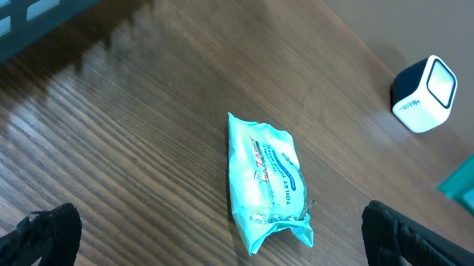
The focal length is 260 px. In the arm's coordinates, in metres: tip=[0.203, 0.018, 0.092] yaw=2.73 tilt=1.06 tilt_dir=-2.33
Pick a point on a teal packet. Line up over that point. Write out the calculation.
Teal packet: at (269, 188)
Where the gripper would land: (141, 240)
Error right in the picture ≈ 0.084 m
Error up in the picture ≈ 0.040 m
Picture right, in the arm's axes = (cos(yaw), sin(yaw)) = (cos(2.73), sin(2.73)) = (-0.916, 0.400)
Picture up, in the arm's axes = (-sin(yaw), cos(yaw)) = (-0.400, -0.916)
Move = error right × picture right + error up × picture up = 0.084 × (-0.916, 0.400) + 0.040 × (-0.400, -0.916) = (-0.093, -0.003) m
Goal = tip + move = (0.203, 0.018) + (-0.093, -0.003) = (0.110, 0.015) m
Distance to move = √((-0.093)² + (-0.003)²) = 0.093 m
Already lined up (within 0.02 m)? 0.093 ≥ 0.02, so no
